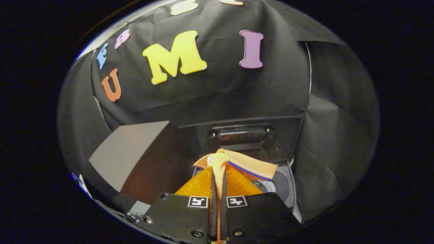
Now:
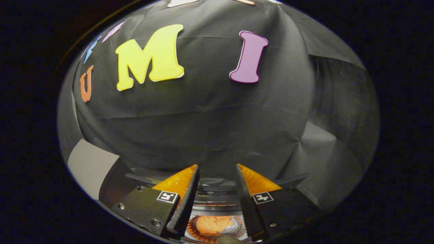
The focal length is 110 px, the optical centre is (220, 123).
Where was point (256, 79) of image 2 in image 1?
[261, 65]
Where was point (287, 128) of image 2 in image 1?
[293, 101]
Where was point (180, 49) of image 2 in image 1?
[200, 49]
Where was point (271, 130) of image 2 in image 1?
[280, 104]
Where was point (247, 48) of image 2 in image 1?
[248, 43]
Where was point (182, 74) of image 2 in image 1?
[205, 66]
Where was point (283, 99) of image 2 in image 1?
[285, 77]
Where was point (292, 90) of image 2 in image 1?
[290, 70]
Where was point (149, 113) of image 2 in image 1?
[182, 98]
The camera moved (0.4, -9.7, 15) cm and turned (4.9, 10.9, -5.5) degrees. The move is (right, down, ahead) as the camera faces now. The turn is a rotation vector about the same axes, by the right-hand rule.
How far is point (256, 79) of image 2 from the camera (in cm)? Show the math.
Same point in image 1: (261, 65)
Lens distortion: too large to triangulate
Depth ≈ 43.7 cm
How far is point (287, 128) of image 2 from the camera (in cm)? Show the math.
Same point in image 1: (293, 101)
Lens distortion: too large to triangulate
Depth ≈ 49.0 cm
